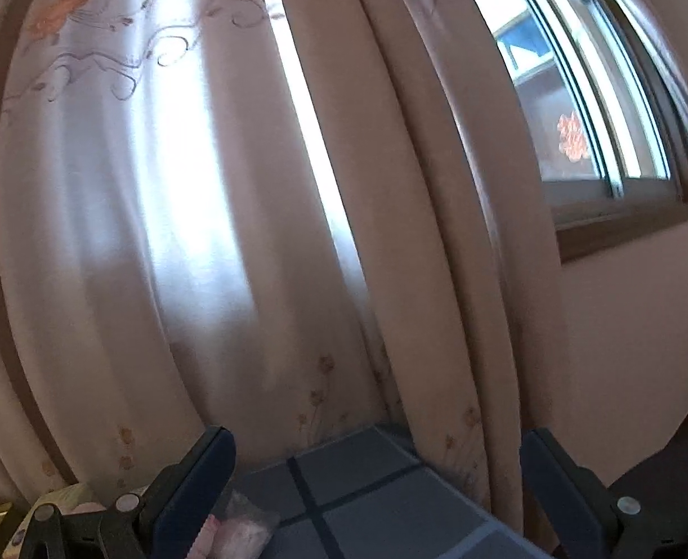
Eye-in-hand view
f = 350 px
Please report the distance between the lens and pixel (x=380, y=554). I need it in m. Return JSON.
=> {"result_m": 0.173}
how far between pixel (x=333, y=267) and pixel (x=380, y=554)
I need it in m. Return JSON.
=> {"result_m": 0.252}
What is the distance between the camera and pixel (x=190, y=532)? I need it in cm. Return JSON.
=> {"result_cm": 6.3}
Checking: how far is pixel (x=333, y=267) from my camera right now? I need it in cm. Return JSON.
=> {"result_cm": 33.6}
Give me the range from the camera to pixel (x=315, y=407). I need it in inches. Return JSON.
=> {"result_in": 13.5}
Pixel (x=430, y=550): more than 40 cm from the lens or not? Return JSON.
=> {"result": false}
